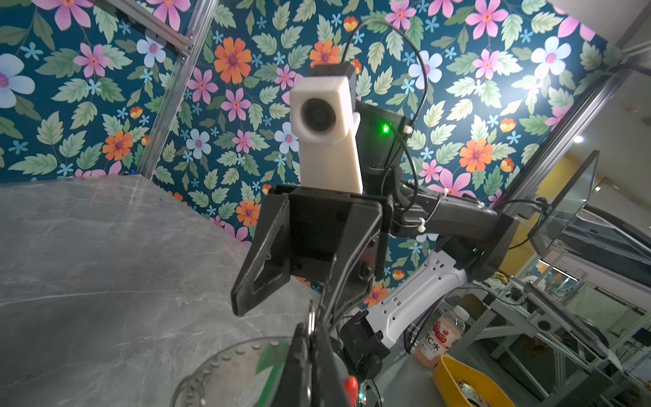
**Question:** Let me know the length of the bottle.
**Answer:** 19.9 centimetres

**Question:** please estimate depth for the yellow bin
**Answer:** 69.3 centimetres

**Question:** Work out how far the bottle is from the camera's viewpoint.
**Answer:** 66.5 centimetres

